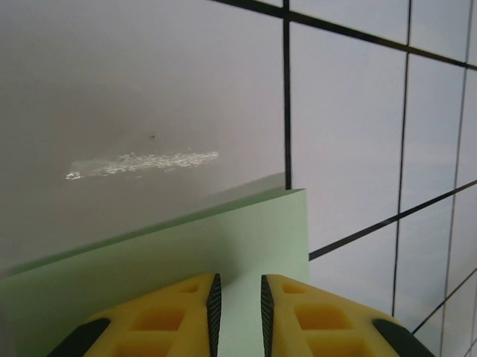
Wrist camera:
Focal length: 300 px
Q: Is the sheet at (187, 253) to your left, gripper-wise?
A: yes
